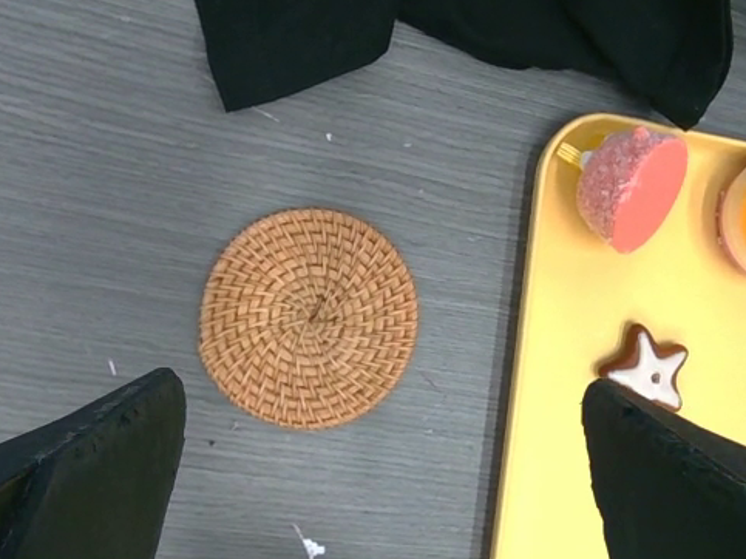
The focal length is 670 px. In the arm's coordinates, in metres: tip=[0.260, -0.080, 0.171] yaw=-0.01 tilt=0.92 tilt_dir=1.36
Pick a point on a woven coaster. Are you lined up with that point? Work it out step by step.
Woven coaster: pixel (311, 300)
Spot straight below the gripper: (298, 357)
Offset right in the image ≈ 0.005 m
Offset up in the image ≈ 0.025 m
Image right, in the arm's axes = (cos(yaw), sin(yaw)) = (cos(-0.01), sin(-0.01)) = (1.000, -0.010)
Image up, in the arm's axes = (-sin(yaw), cos(yaw)) = (0.010, 1.000)
Move = offset right × image right + offset up × image up = 0.005 × (1.000, -0.010) + 0.025 × (0.010, 1.000) = (0.005, 0.025) m
New position = tip + move = (0.260, -0.080) + (0.005, 0.025) = (0.265, -0.055) m
Distance to move = √(0.005² + 0.025²) = 0.025 m
Lined up (within 0.02 m)? 0.025 ≥ 0.02, so no
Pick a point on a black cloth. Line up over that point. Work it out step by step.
Black cloth: pixel (606, 6)
Spot straight below the gripper: (298, 357)
Offset right in the image ≈ 0.129 m
Offset up in the image ≈ 0.153 m
Image right, in the arm's axes = (cos(yaw), sin(yaw)) = (cos(-0.01), sin(-0.01)) = (1.000, -0.010)
Image up, in the arm's axes = (-sin(yaw), cos(yaw)) = (0.010, 1.000)
Move = offset right × image right + offset up × image up = 0.129 × (1.000, -0.010) + 0.153 × (0.010, 1.000) = (0.131, 0.152) m
New position = tip + move = (0.260, -0.080) + (0.131, 0.152) = (0.391, 0.072) m
Distance to move = √(0.131² + 0.152²) = 0.201 m
Already lined up (within 0.02 m)? 0.201 ≥ 0.02, so no
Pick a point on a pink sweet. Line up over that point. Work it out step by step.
Pink sweet: pixel (634, 172)
Spot straight below the gripper: (298, 357)
Offset right in the image ≈ 0.133 m
Offset up in the image ≈ 0.077 m
Image right, in the arm's axes = (cos(yaw), sin(yaw)) = (cos(-0.01), sin(-0.01)) = (1.000, -0.010)
Image up, in the arm's axes = (-sin(yaw), cos(yaw)) = (0.010, 1.000)
Move = offset right × image right + offset up × image up = 0.133 × (1.000, -0.010) + 0.077 × (0.010, 1.000) = (0.134, 0.076) m
New position = tip + move = (0.260, -0.080) + (0.134, 0.076) = (0.394, -0.004) m
Distance to move = √(0.134² + 0.076²) = 0.154 m
Already lined up (within 0.02 m)? 0.154 ≥ 0.02, so no
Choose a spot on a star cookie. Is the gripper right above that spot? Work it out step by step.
Star cookie: pixel (647, 362)
Spot straight below the gripper: (298, 357)
Offset right in the image ≈ 0.170 m
Offset up in the image ≈ -0.004 m
Image right, in the arm's axes = (cos(yaw), sin(yaw)) = (cos(-0.01), sin(-0.01)) = (1.000, -0.010)
Image up, in the arm's axes = (-sin(yaw), cos(yaw)) = (0.010, 1.000)
Move = offset right × image right + offset up × image up = 0.170 × (1.000, -0.010) + (-0.004) × (0.010, 1.000) = (0.170, -0.006) m
New position = tip + move = (0.260, -0.080) + (0.170, -0.006) = (0.430, -0.086) m
Distance to move = √(0.170² + (-0.006)²) = 0.170 m
Lined up (within 0.02 m)? 0.170 ≥ 0.02, so no
